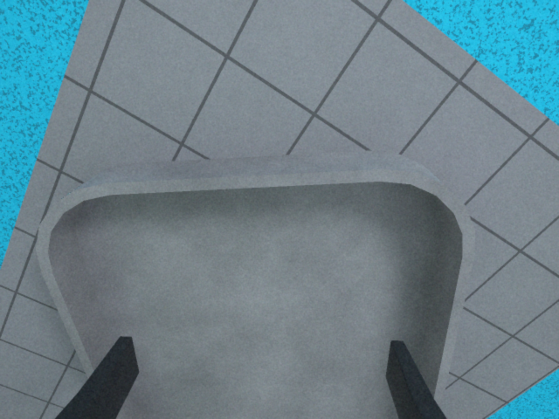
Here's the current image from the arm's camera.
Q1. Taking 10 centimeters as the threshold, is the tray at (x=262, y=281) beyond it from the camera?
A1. Yes

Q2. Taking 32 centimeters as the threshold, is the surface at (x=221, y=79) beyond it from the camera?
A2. No

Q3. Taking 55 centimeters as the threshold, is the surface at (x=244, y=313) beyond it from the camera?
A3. No

